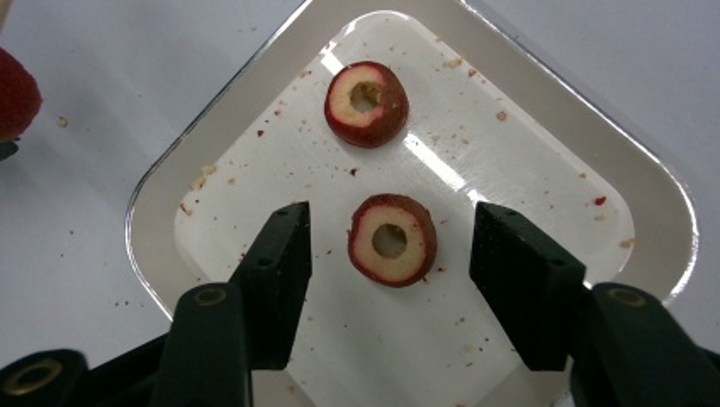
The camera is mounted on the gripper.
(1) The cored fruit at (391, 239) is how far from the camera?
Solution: 11.8 cm from the camera.
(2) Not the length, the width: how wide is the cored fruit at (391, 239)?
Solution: It measures about 2.7 cm.
